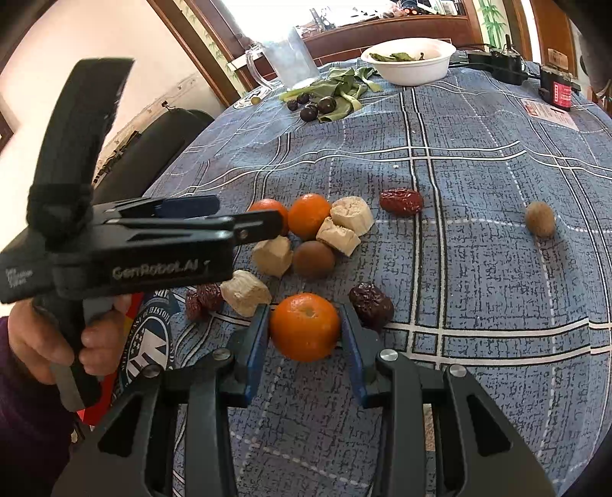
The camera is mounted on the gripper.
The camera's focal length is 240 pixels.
### Guess how far the counter at column 477, row 153 is from the lens. Report lengths in metres. Roughly is fine.
0.14 metres

### depth check: pixel column 418, row 279 vs pixel column 451, row 357, which is farther
pixel column 418, row 279

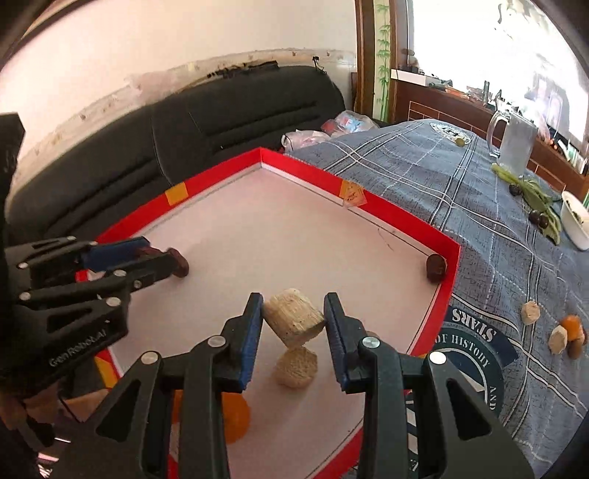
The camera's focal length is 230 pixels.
### Guess how far pixel column 423, row 224 is from the lens. Report lengths in metres. Roughly is fine.
0.18 metres

### depth check: the pale chunk at column 294, row 320 vs pixel column 215, row 269, which is farther
pixel column 215, row 269

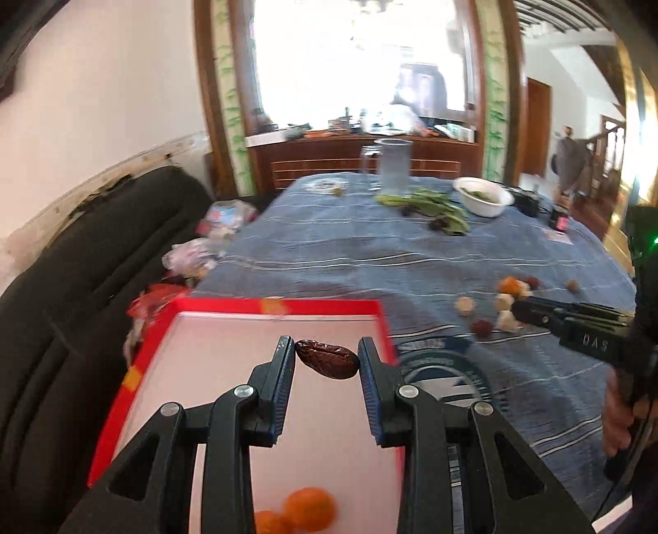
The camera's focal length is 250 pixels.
### Guess how far the date at column 327, row 363 is from the lens. Report lengths in metres. Roughly is fine.
0.11 metres

### depth check: pixel column 446, row 269 vs pixel column 304, row 126, which is farther
pixel column 304, row 126

